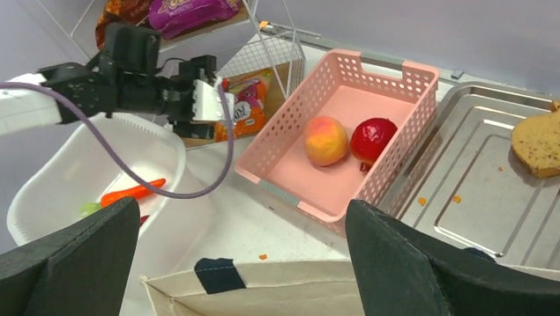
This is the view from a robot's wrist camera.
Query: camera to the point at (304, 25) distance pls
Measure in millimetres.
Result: roughly 898 millimetres
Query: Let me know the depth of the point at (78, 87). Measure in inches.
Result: roughly 17.9 inches
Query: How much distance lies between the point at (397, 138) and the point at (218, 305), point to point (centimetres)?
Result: roughly 34.6 centimetres
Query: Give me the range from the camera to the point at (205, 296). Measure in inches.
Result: roughly 13.3 inches
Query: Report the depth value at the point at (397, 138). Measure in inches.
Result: roughly 21.9 inches
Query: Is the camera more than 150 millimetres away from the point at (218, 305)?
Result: yes
